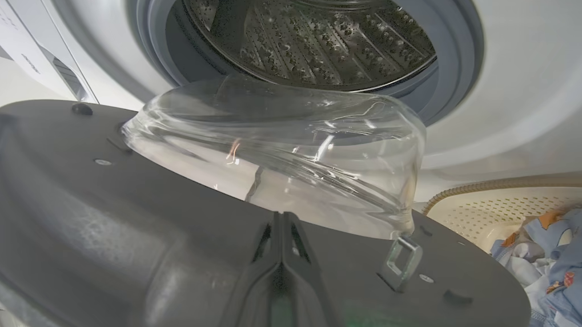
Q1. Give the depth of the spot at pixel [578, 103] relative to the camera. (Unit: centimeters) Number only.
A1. 23.3

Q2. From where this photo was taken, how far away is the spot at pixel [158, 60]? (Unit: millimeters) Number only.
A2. 281

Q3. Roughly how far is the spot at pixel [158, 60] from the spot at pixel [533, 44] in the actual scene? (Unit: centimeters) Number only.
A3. 30.8

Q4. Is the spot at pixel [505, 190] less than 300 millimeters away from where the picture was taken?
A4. no

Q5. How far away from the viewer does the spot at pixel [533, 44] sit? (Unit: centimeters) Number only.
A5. 19.3

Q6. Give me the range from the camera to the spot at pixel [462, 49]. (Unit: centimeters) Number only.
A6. 20.5

